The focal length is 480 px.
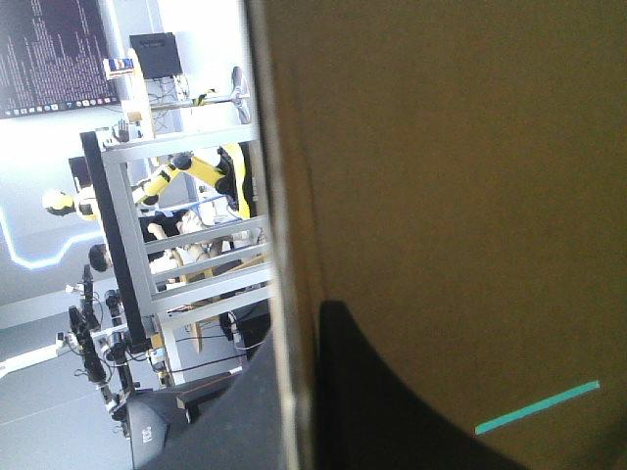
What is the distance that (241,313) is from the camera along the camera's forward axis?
212.8 cm

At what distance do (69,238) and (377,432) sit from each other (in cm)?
477.4

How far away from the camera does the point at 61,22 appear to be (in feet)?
14.30

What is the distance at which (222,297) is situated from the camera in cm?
200.3

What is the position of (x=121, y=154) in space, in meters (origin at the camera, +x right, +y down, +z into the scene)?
(-0.637, -0.193, 1.653)

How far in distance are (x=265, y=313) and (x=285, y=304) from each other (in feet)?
6.93

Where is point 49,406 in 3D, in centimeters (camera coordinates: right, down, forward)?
(-176.4, 133.1, 331.9)

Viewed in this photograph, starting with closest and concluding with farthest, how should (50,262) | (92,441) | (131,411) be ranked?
(131,411), (92,441), (50,262)

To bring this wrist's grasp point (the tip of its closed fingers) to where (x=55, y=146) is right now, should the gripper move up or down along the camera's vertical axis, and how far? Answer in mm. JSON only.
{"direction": "up", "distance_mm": 598}

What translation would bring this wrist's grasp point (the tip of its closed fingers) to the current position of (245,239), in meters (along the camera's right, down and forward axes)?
(-0.465, 0.174, 3.356)

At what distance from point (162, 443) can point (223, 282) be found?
632 millimetres

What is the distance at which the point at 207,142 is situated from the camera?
1832 mm

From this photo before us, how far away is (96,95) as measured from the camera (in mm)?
4482

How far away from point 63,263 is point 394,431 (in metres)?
4.80

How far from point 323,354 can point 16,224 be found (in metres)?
4.78

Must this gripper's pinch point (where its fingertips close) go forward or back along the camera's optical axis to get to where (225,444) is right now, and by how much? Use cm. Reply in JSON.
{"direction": "back", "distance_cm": 5.6}

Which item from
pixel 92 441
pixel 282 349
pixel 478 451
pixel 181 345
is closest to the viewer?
pixel 478 451

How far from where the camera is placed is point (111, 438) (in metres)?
3.12

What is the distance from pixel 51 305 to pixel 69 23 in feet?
8.20

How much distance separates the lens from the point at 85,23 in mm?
4434

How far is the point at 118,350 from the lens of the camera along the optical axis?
1897 mm

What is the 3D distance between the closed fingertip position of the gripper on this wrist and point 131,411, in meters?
1.57

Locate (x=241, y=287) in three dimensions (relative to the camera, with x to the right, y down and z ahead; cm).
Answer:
(-27.9, 31.3, 197.4)

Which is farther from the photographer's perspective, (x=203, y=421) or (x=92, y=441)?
(x=92, y=441)

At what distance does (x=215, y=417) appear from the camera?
0.07m

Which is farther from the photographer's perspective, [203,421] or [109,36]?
[109,36]

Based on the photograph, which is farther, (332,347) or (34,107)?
(34,107)
